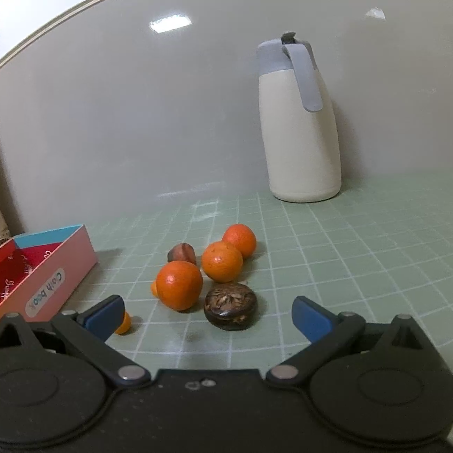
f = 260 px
Between the dark wrinkled fruit at column 229, row 304 and the small brown fruit at column 183, row 252, the nearer to the camera turns out to be the dark wrinkled fruit.
Edge to edge, the dark wrinkled fruit at column 229, row 304 spans 4 centimetres.
Between the dark wrinkled fruit at column 229, row 304 and the small brown fruit at column 183, row 252, the distance is 10 centimetres.
